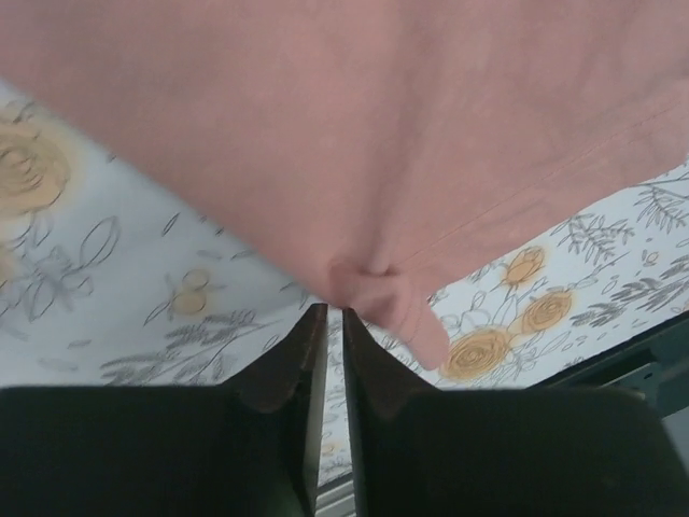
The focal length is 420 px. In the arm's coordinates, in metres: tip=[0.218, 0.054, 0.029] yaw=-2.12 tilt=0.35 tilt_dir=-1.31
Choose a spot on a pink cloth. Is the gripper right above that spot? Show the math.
Pink cloth: pixel (385, 144)
Going straight down, the gripper lands at: (323, 289)
Gap right in the image ~ 0.022 m
Gap up in the image ~ 0.054 m
Image right, in the arm's axes = (cos(yaw), sin(yaw)) = (cos(-2.12), sin(-2.12)) = (-0.522, -0.853)
Image up, in the arm's axes = (-sin(yaw), cos(yaw)) = (0.853, -0.522)
Move = gap right * image right + gap up * image up = 0.022 * (-0.522, -0.853) + 0.054 * (0.853, -0.522) = (0.035, -0.047) m
Target = tip + move = (0.218, 0.054) + (0.035, -0.047) = (0.253, 0.007) m
Distance to move = sqrt(0.035**2 + (-0.047)**2) = 0.059 m
Lined up (within 0.02 m)? 0.059 >= 0.02, so no
